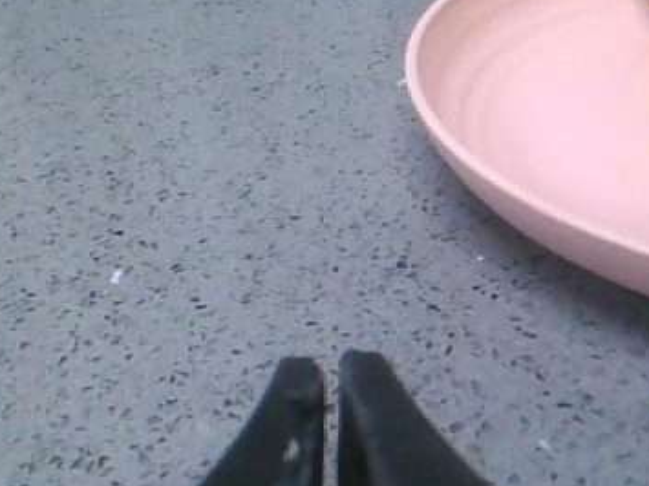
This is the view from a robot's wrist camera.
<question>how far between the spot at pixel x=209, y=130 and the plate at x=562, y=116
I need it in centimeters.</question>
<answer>10.7cm</answer>
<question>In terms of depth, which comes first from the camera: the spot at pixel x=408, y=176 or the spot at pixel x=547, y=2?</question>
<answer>the spot at pixel x=408, y=176</answer>
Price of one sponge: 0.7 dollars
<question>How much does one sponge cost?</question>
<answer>0.7 dollars</answer>
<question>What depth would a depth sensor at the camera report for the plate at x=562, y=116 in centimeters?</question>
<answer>26.4cm</answer>
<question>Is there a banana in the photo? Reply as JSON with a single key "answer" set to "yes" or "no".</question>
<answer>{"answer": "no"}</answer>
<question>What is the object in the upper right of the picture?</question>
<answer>It is a pink, rounded dish that looks like a plate or shallow bowl.</answer>
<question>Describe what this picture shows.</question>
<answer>A pink, rounded dish sits on a grey speckled surface, with the dark tips of a gripper visible at the bottom edge.</answer>
